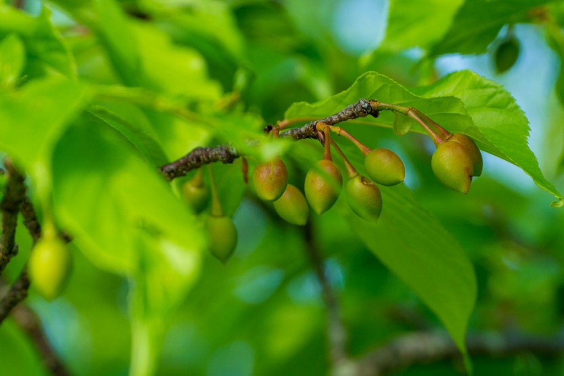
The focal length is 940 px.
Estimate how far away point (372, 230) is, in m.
0.23
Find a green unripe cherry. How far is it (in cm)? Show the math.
Pixel: (49, 266)
Edge pixels: (48, 300), (50, 233)
Size in the image = sqrt((50 - 48)^2 + (300 - 233)^2) = 67 px
Physical size ≈ 1.2 cm
Depth = focal length * physical size / size in the image = 940 * 1.2 / 67 = 16.8 cm
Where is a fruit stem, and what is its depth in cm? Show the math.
Pixel: (418, 118)
Edge pixels: (370, 100), (449, 137)
Size in the image = sqrt((449 - 370)^2 + (137 - 100)^2) = 87 px
Physical size ≈ 1.7 cm
Depth = focal length * physical size / size in the image = 940 * 1.7 / 87 = 18.4 cm
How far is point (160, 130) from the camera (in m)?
0.28
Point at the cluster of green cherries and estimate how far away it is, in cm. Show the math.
Pixel: (329, 184)
Edge pixels: (198, 211), (480, 154)
Size in the image = sqrt((480 - 198)^2 + (211 - 154)^2) = 288 px
Physical size ≈ 5.8 cm
Depth = focal length * physical size / size in the image = 940 * 5.8 / 288 = 18.9 cm
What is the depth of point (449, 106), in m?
0.18
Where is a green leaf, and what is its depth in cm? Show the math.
Pixel: (422, 259)
Edge pixels: (381, 188), (465, 352)
Size in the image = sqrt((465 - 381)^2 + (352 - 188)^2) = 184 px
Physical size ≈ 4.4 cm
Depth = focal length * physical size / size in the image = 940 * 4.4 / 184 = 22.5 cm
